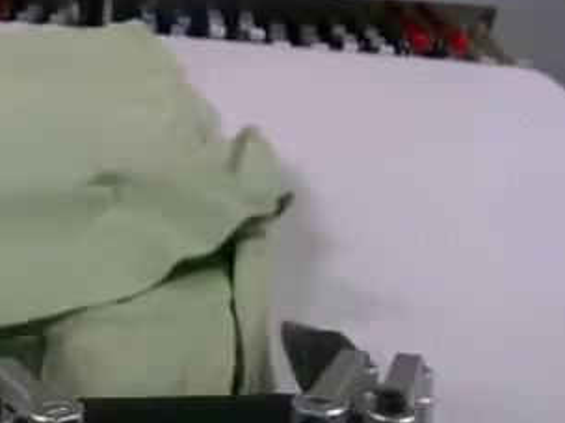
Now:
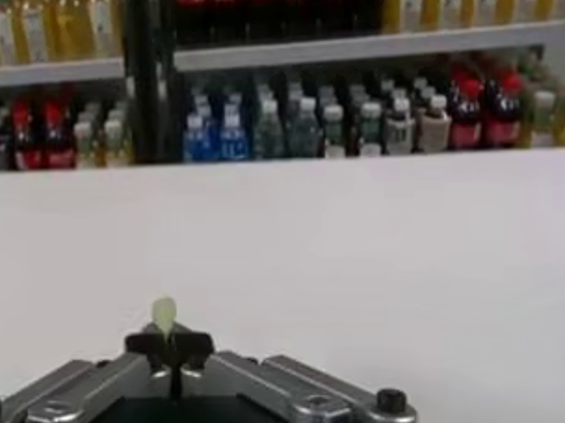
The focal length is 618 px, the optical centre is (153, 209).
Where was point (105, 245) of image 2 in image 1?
[4, 87]
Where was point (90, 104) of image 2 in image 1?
[31, 6]
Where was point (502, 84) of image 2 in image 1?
[451, 43]
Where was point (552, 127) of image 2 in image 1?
hidden
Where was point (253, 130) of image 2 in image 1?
hidden
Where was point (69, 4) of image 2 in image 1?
out of view
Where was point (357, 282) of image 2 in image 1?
[275, 148]
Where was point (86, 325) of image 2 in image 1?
out of view
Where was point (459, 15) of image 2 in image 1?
out of view
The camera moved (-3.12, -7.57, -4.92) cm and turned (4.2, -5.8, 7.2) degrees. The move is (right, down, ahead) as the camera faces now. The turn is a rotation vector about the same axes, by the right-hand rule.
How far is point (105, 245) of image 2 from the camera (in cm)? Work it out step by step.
In image 1: (4, 87)
Lens distortion: small
With the camera's turn undone = (4, 87) rotated by (-4.2, 5.8, -7.2) degrees = (59, 150)
Disparity in y = 150 − 245 = -95 px
Pixels from centre = 150 − 209 = -59 px
Depth = (focal length × move down − pixels from centre × move ahead) / disparity = (618 × (-7.57) − (-59) × (-4.92)) / (-95) = (-4678.26 − 290.28) / (-95) = -4968.54 / (-95) = 52.3 cm
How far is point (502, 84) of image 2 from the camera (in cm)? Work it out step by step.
In image 1: (451, 43)
Lens distortion: small
With the camera's turn undone = (451, 43) rotated by (-4.2, 5.8, -7.2) degrees = (504, 42)
Disparity in y = 42 − 84 = -42 px
Pixels from centre = 42 − 209 = -167 px
Depth = (focal length × move down − pixels from centre × move ahead) / disparity = (618 × (-7.57) − (-167) × (-4.92)) / (-42) = (-4678.26 − 821.64) / (-42) = -5499.9 / (-42) = 130.9 cm
